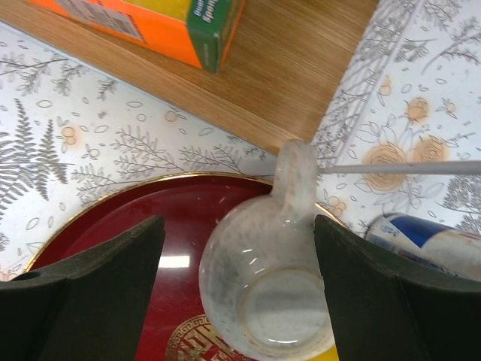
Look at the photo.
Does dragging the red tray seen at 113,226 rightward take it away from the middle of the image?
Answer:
no
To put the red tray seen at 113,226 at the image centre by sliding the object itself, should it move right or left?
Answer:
right
